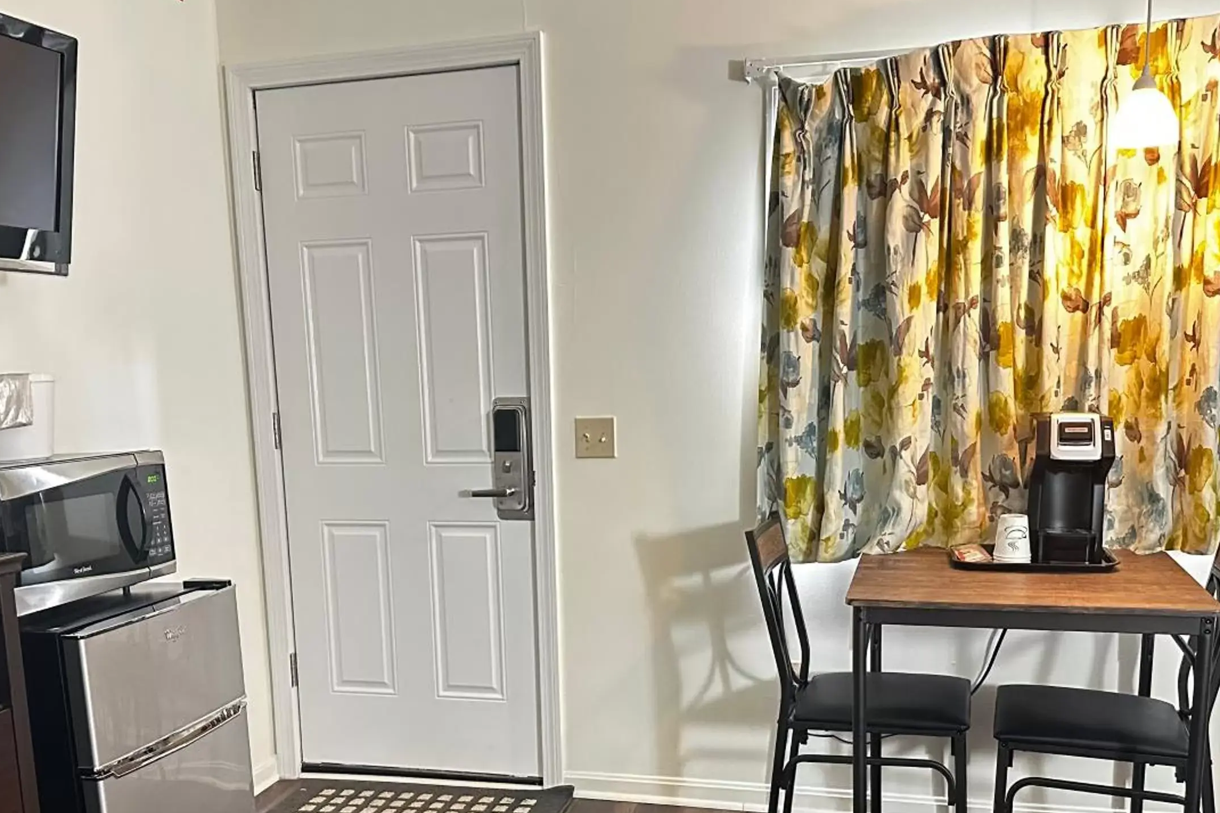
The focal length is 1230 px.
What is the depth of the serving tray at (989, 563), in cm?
292.2
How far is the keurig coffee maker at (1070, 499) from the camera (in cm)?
292.4
